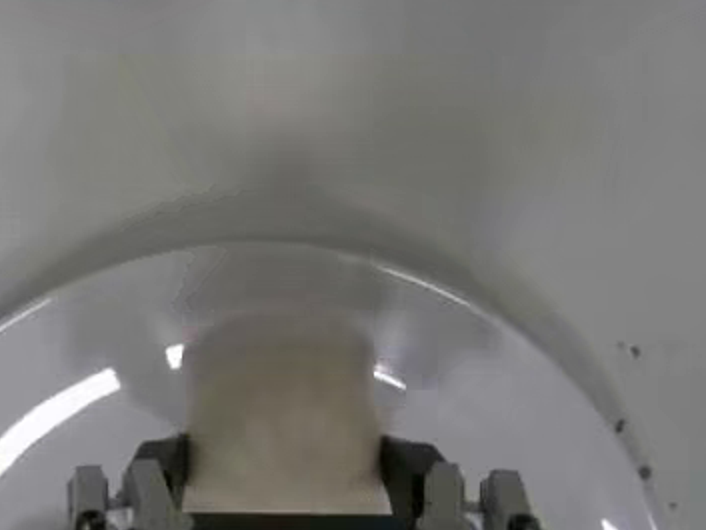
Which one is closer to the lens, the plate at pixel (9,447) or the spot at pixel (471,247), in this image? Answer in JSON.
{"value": "plate at pixel (9,447)"}
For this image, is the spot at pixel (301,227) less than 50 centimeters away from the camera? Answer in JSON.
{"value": true}
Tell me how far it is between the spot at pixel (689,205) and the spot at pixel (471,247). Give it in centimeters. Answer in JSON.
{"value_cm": 9.7}
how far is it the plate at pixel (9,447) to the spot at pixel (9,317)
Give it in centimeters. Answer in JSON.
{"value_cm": 4.6}
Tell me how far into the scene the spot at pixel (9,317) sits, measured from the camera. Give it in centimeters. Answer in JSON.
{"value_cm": 21.1}
